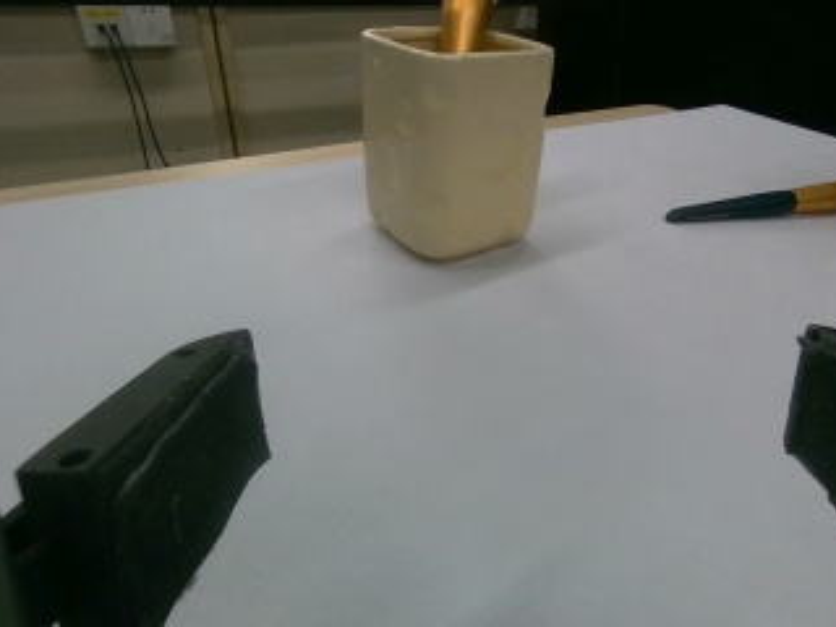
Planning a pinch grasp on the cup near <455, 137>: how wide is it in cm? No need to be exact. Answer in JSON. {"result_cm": 10}
